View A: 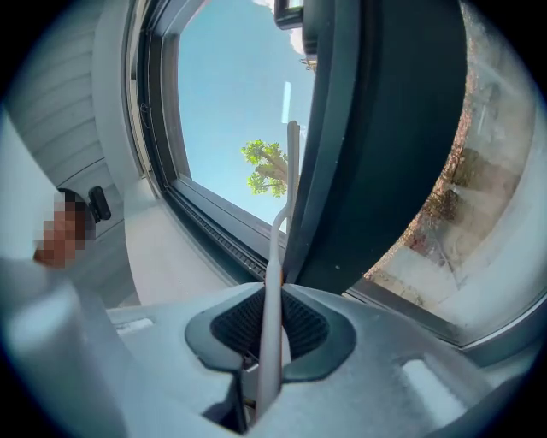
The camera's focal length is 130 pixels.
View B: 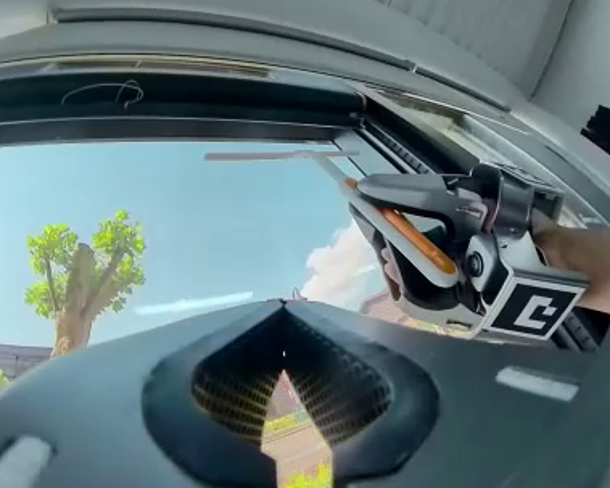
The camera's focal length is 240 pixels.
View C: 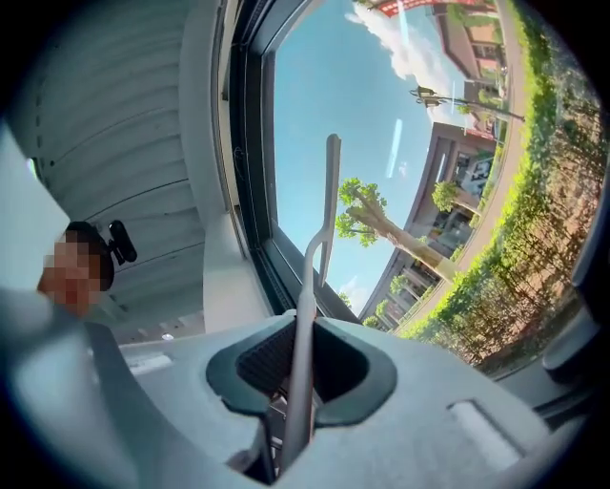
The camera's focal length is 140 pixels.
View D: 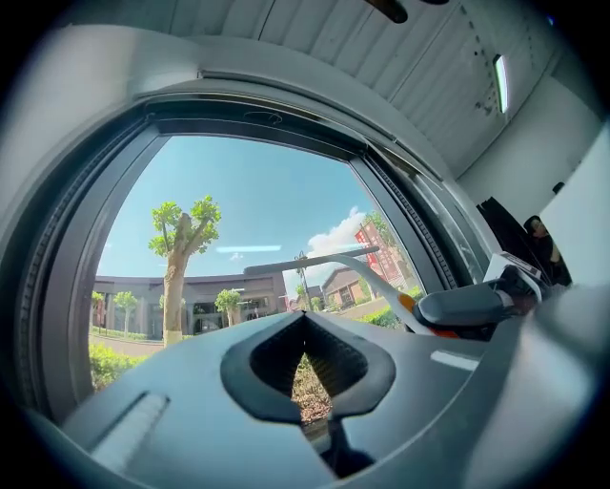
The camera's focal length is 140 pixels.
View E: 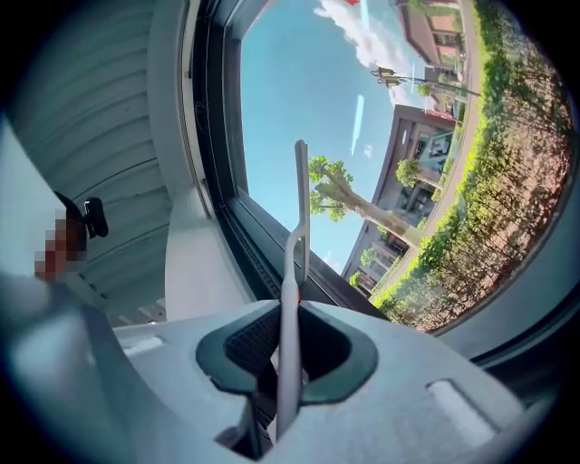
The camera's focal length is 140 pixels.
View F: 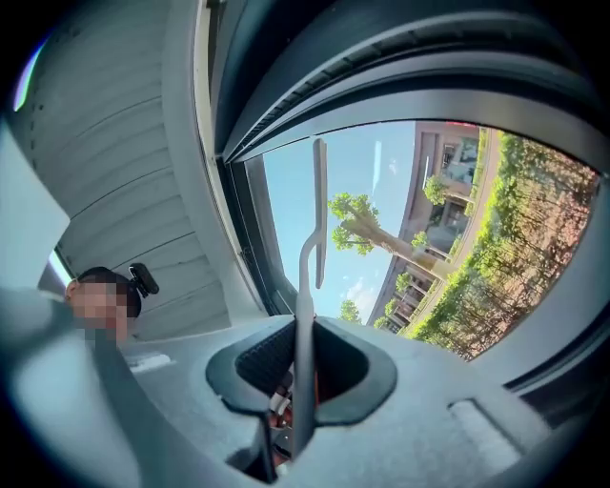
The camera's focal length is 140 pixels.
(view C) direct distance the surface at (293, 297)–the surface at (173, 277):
1.84 metres.
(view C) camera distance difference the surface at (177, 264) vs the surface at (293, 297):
0.90 metres.
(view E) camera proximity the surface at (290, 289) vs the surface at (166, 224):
The surface at (290, 289).
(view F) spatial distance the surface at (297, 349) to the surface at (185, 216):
1.63 metres.
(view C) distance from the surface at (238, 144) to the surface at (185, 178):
1.12 metres.
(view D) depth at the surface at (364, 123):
0.96 metres.
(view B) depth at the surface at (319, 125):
0.35 metres.
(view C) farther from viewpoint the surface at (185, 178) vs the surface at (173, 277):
The surface at (173, 277).
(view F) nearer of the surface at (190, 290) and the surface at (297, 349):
The surface at (297, 349).
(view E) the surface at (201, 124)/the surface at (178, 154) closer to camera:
The surface at (201, 124).
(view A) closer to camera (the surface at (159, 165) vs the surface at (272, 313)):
The surface at (272, 313).
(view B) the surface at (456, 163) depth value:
0.29 metres.
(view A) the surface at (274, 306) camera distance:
0.09 metres.
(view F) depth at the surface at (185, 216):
1.16 metres.
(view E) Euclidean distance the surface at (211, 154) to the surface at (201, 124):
0.11 metres.
